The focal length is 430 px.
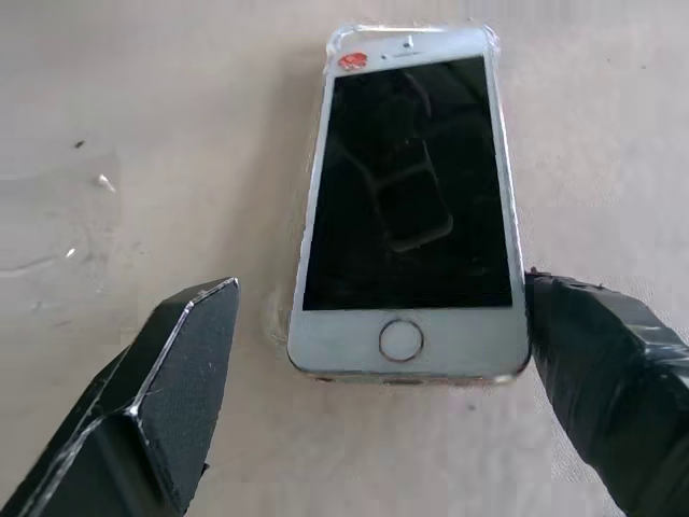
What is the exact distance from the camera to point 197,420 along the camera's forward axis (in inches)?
2.97

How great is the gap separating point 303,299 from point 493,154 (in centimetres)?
6.4

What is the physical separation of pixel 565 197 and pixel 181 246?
0.409 feet

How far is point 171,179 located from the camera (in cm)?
15.6

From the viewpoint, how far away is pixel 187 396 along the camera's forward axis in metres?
0.072

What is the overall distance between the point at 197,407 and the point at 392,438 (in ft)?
0.188

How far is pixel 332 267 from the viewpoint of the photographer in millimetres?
110

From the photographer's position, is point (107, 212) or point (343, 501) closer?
point (343, 501)

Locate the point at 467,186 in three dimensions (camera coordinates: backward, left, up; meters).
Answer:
(-0.112, -0.034, 0.019)

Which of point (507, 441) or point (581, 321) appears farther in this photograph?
point (507, 441)

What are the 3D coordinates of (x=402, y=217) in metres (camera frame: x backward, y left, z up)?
(-0.113, -0.017, 0.011)

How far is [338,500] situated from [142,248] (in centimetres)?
10.1

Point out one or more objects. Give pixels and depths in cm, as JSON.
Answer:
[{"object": "white smartphone", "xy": [408, 206], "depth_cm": 11.4}]

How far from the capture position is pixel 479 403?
0.113 metres

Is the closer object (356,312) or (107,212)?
(356,312)

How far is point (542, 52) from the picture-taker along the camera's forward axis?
0.518 feet

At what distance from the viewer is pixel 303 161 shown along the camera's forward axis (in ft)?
0.501

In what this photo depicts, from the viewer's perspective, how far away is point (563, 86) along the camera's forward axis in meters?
0.149
